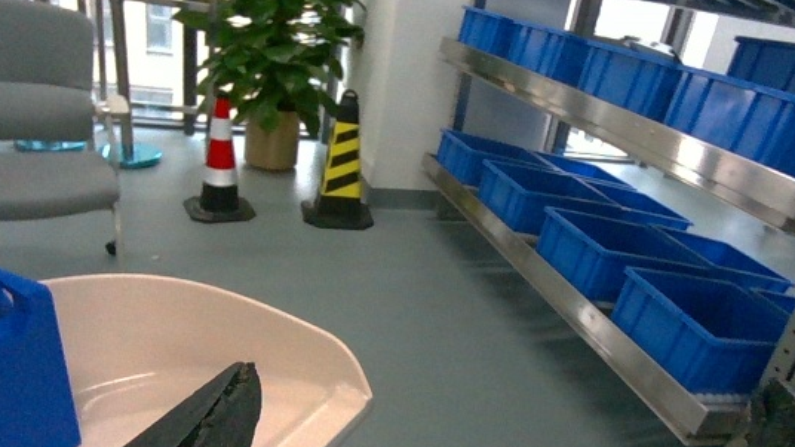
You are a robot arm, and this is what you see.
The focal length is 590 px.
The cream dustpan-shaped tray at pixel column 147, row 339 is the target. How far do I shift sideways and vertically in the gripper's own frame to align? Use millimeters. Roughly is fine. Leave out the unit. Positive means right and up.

[-173, -133]

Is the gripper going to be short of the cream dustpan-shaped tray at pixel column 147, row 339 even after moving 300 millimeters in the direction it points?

no

